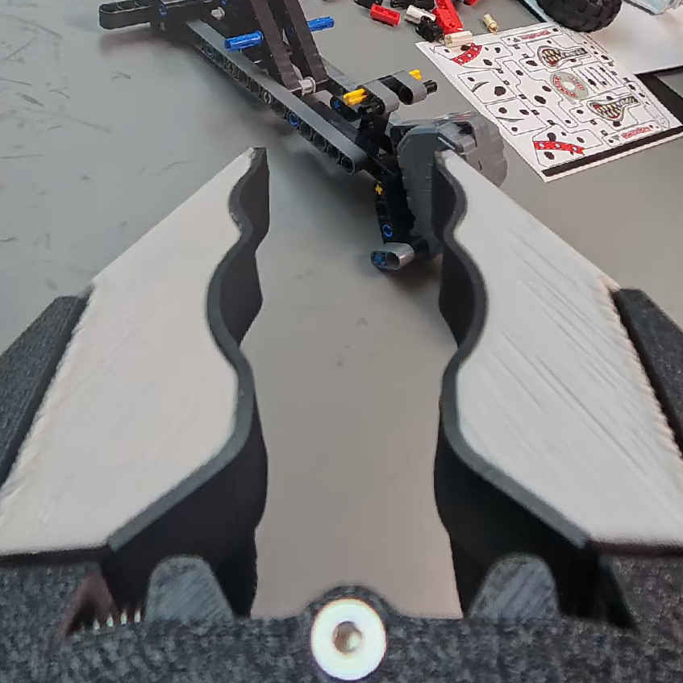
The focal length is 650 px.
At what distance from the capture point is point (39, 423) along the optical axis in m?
0.08

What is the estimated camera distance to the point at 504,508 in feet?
0.24

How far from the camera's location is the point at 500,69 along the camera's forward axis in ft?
1.10

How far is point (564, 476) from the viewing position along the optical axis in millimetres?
72

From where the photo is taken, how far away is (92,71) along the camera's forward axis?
24.7cm

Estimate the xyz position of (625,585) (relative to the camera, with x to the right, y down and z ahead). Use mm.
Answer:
(26, 21, 64)

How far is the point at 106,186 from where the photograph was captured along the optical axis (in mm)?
222

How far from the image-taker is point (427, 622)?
0.06 m

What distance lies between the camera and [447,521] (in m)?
0.08

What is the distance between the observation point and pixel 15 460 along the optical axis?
0.244 ft
